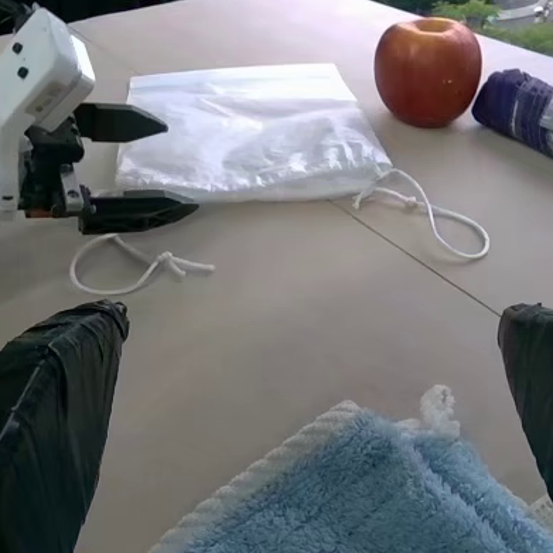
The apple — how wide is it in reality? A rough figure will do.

Probably around 8 cm.

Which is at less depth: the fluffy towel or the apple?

The fluffy towel.

